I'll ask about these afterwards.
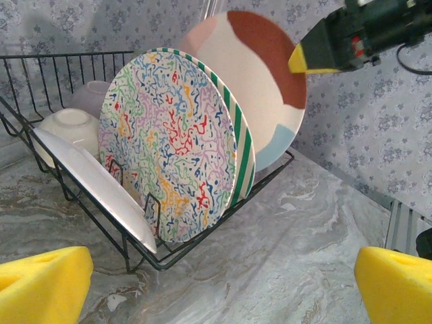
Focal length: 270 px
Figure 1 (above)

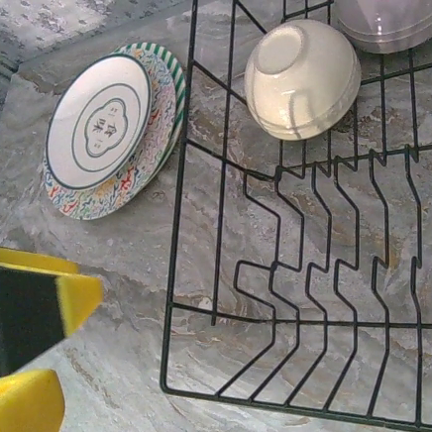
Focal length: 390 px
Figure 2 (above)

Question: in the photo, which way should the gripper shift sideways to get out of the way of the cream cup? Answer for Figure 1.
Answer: right

